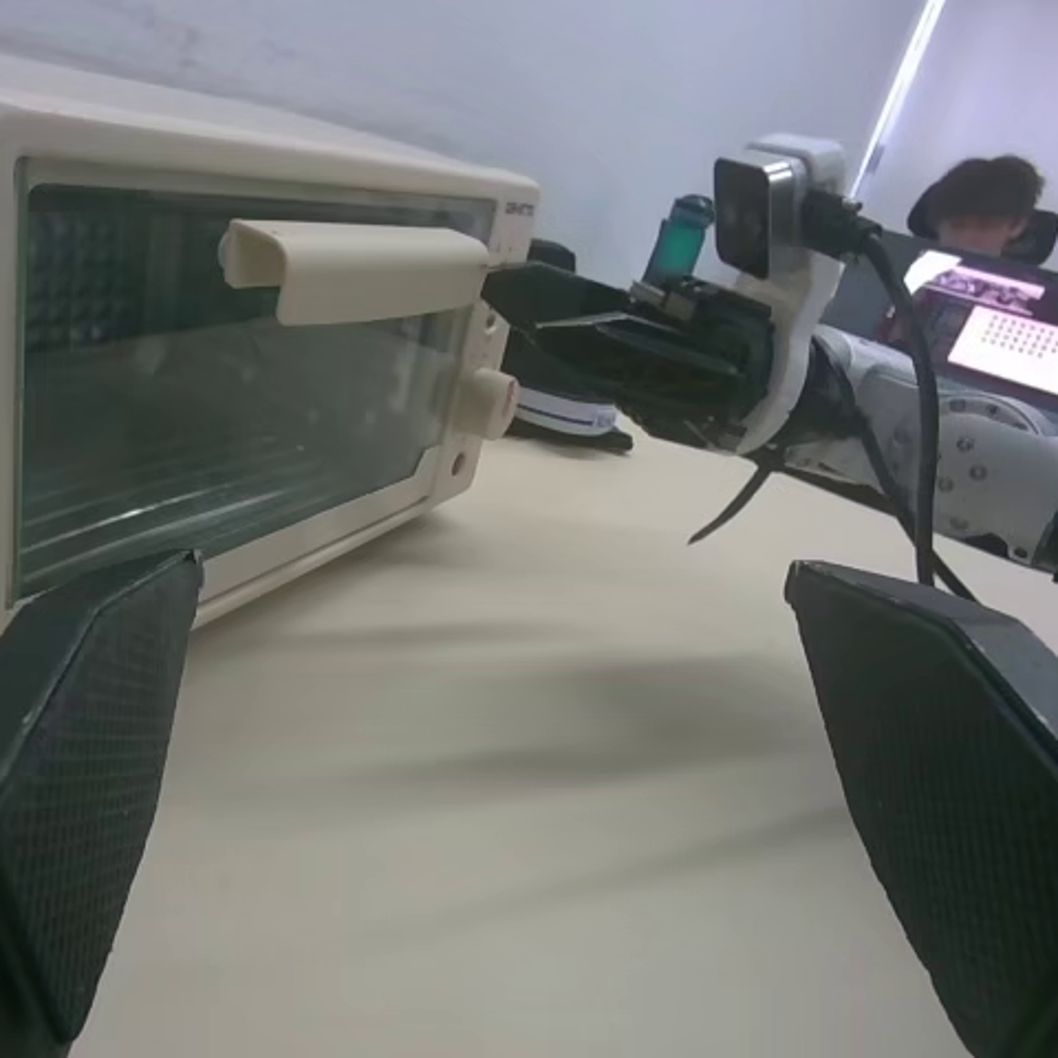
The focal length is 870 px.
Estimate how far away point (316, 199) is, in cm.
27.5
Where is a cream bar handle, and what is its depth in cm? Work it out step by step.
Location: (340, 274)
Edges: (352, 321), (356, 226)
Apparent span = sqrt((356 - 352)**2 + (321 - 226)**2) = 95 px
Real span ~ 3.0 cm
Depth = focal length * real span / apparent span = 870 * 3.0 / 95 = 27.5 cm
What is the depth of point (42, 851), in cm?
6.3
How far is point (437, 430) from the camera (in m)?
0.420
